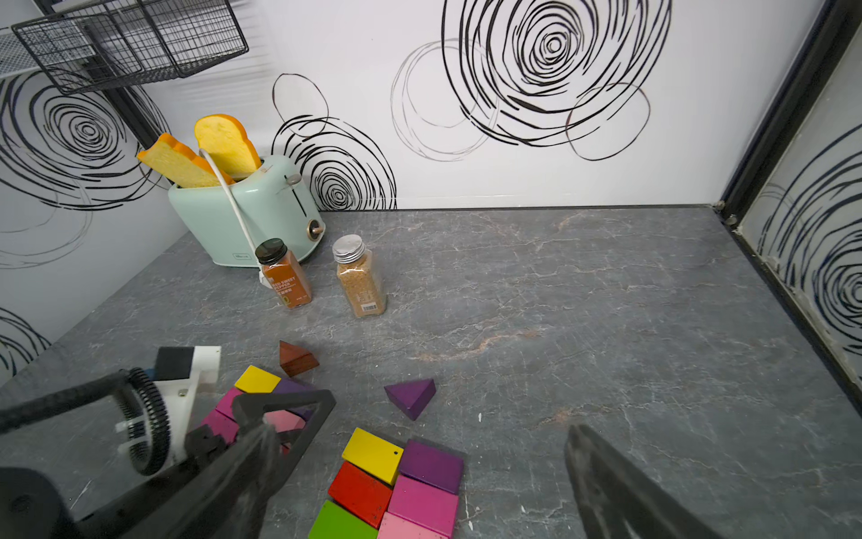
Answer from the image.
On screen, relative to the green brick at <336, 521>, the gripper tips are higher.
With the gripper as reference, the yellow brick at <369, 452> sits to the left.
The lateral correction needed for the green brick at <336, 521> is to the left.
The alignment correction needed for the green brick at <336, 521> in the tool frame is 8 centimeters left and 23 centimeters down.
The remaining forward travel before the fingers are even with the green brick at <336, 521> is 9 centimeters.
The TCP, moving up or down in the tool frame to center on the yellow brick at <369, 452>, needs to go 21 centimeters down.
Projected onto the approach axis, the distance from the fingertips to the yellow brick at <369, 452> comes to 14 centimeters.
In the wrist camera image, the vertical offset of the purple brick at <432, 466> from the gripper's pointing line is 20 centimeters down.
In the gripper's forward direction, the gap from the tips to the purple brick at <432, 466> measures 12 centimeters.
